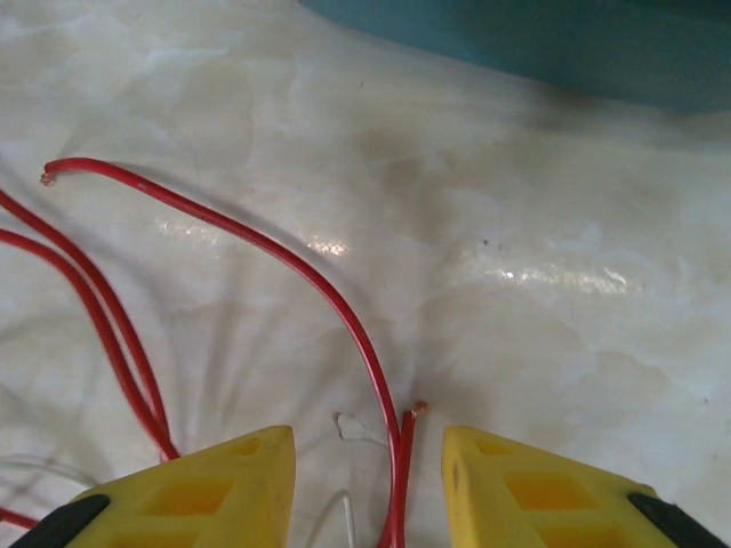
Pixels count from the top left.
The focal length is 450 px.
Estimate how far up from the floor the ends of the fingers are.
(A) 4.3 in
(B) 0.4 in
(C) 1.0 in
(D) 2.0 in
(C)
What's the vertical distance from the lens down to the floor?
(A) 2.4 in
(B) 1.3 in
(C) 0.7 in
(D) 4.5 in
(D)
